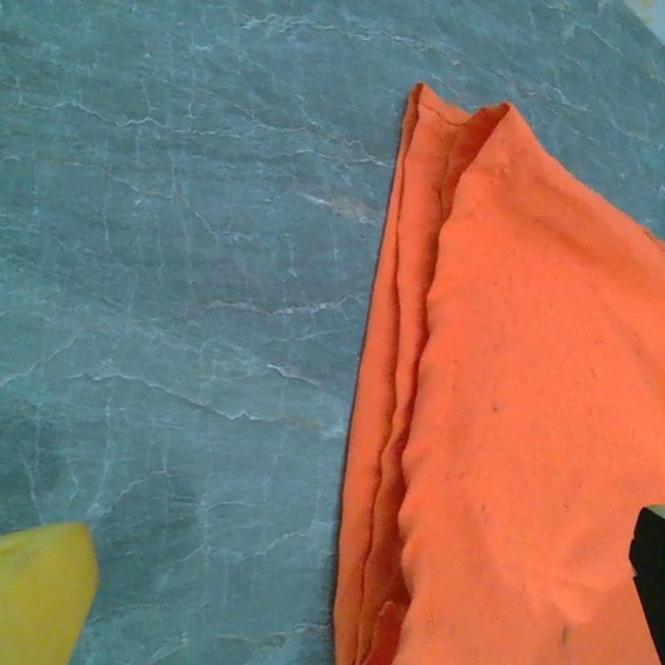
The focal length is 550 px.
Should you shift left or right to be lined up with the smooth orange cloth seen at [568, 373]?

The answer is right.

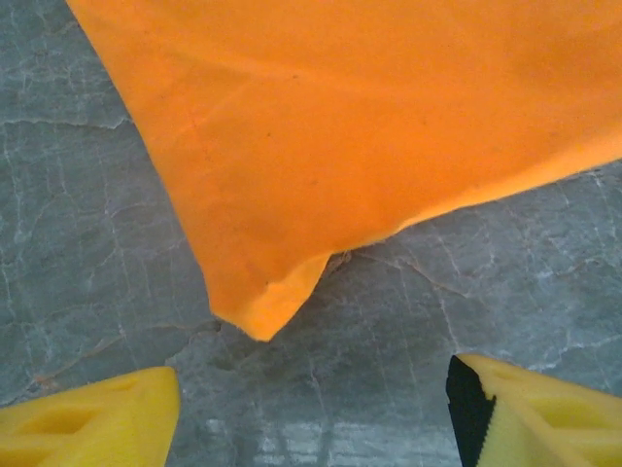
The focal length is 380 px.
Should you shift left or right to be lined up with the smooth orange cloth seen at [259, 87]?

The answer is left.

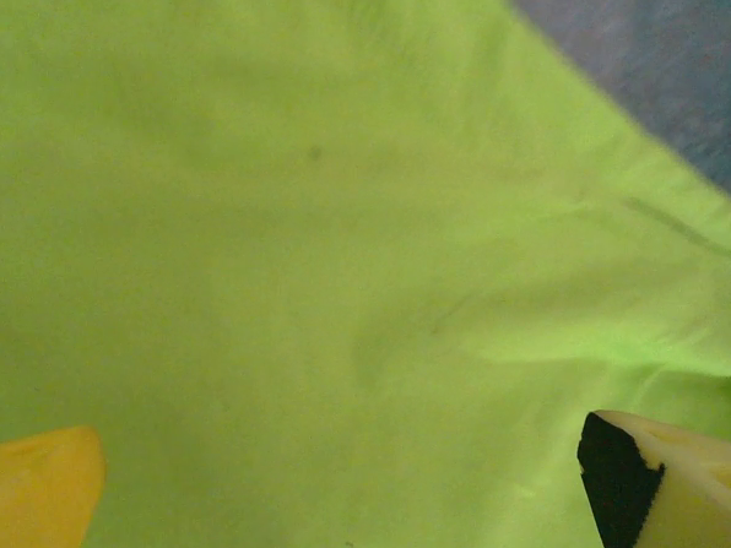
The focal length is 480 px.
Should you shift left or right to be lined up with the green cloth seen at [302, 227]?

The answer is left.

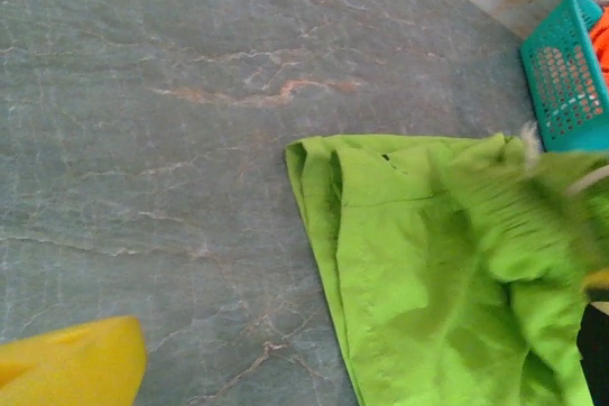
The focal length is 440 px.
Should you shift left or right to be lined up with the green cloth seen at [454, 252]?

The answer is right.

